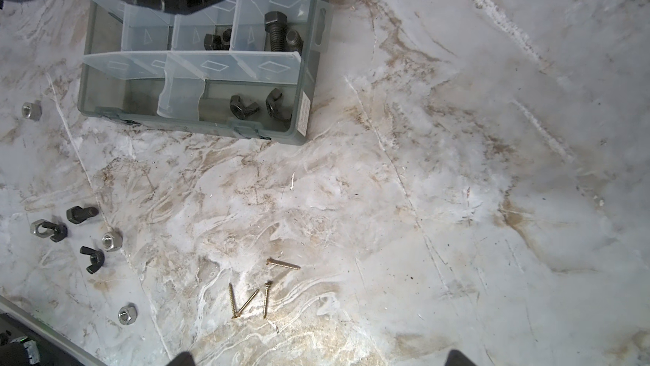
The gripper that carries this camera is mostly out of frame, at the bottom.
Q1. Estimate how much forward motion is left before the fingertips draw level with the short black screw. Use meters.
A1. 0.274 meters

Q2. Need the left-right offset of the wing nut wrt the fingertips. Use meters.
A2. 0.324 meters left

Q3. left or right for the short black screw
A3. Left

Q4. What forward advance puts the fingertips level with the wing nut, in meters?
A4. 0.248 meters

